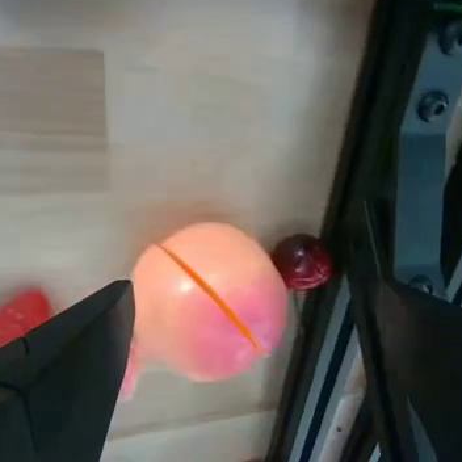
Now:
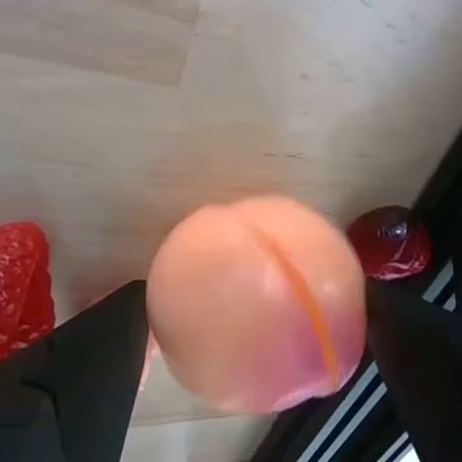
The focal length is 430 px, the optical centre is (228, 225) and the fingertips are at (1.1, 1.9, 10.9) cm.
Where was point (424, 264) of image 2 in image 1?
[327, 275]
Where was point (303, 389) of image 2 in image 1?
[232, 357]
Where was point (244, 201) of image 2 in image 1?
[169, 237]
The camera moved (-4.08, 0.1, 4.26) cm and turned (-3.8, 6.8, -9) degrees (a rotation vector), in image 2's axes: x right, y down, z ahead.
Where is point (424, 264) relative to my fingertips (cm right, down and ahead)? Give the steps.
Same point in image 1: (327, 275)
Lens distortion: small
Corrected for the turn = (327, 275) rotated by (3.8, -6.8, 9) degrees = (268, 256)
Disparity in x = 268 - 424 = -156 px
Pixels from centre = 268 - 228 = 40 px
Depth = (focal length * move right - pixels from centre * move ahead) / disparity = (430 * (-4.08) - 40 * 4.26) / (-156) = (-1754.4 - 170.4) / (-156) = -1924.8 / (-156) = 12.3 cm
Right of the camera = (x - centre x) * depth / focal length = (424 - 228) * 12.3 / 430 = 5.6 cm
Down from the camera = (y - centre y) * depth / focal length = (264 - 225) * 12.3 / 430 = 1.1 cm
Offset = (right, down, depth) - fingertips = (5.6, 1.1, 12.3) - (1.1, 1.9, 10.9) = (4.5, -0.8, 1.4) cm
Is that point where the fingertips would close? no
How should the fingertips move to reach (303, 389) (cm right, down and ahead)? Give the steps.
Same point in image 1: (232, 357)
Lens distortion: small
Corrected for the turn = (232, 357) rotated by (3.8, -6.8, 9) degrees = (163, 322)
Disparity in x = 163 - 303 = -140 px
Pixels from centre = 163 - 228 = -65 px
Depth = (focal length * move right - pixels from centre * move ahead) / disparity = (430 * (-4.08) - (-65) * 4.26) / (-140) = (-1754.4 - (-276.9)) / (-140) = -1477.5 / (-140) = 10.6 cm
Right of the camera = (x - centre x) * depth / focal length = (303 - 228) * 10.6 / 430 = 1.8 cm
Down from the camera = (y - centre y) * depth / focal length = (389 - 225) * 10.6 / 430 = 4.0 cm
Offset = (right, down, depth) - fingertips = (1.8, 4.0, 10.6) - (1.1, 1.9, 10.9) = (0.7, 2.1, -0.3) cm
Is that point where the fingertips would close? no
